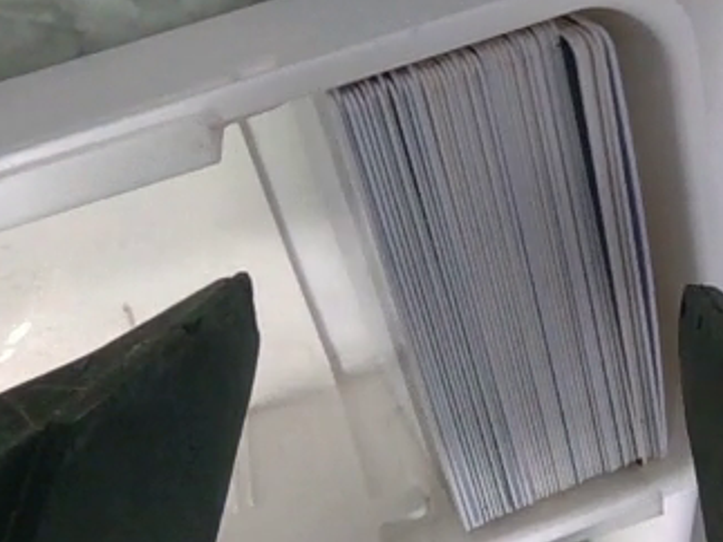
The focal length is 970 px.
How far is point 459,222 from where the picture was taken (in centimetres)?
14.4

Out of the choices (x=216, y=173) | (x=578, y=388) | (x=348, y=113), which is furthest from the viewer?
(x=216, y=173)

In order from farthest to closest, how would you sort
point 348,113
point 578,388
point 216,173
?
1. point 216,173
2. point 578,388
3. point 348,113

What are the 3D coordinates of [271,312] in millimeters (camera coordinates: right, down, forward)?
(-18, 8, 208)

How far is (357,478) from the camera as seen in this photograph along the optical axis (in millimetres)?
193

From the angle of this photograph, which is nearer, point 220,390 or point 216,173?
point 220,390

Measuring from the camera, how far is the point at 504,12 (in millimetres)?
127

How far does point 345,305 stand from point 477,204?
0.237ft

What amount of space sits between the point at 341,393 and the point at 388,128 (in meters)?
0.09

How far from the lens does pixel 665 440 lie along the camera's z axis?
0.565 feet

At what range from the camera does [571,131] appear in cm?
13.9

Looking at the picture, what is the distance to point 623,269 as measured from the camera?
0.15m

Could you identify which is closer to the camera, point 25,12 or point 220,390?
point 220,390

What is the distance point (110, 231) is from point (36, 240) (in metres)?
0.01

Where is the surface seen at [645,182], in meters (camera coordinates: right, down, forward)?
(0.044, -0.014, 0.146)

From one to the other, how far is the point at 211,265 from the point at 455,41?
3.49 inches

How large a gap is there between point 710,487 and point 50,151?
93 mm

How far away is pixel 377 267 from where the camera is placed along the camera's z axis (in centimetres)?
15.1

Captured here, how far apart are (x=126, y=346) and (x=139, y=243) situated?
8.0 centimetres

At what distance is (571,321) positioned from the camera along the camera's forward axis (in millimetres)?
157

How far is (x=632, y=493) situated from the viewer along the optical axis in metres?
0.17

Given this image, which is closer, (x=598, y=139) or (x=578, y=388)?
(x=598, y=139)

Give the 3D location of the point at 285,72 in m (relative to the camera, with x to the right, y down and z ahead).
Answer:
(-0.010, -0.026, 0.127)
